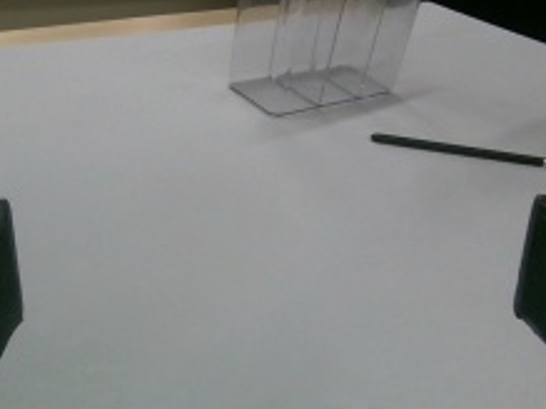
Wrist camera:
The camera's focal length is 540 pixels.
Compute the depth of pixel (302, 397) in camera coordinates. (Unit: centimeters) 19.5 cm
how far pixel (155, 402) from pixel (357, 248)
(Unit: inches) 5.0 in
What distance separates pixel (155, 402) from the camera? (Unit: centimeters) 18.2 cm
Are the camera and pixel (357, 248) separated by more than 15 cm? yes
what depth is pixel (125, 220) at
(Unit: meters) 0.255 m
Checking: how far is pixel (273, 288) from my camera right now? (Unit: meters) 0.237 m
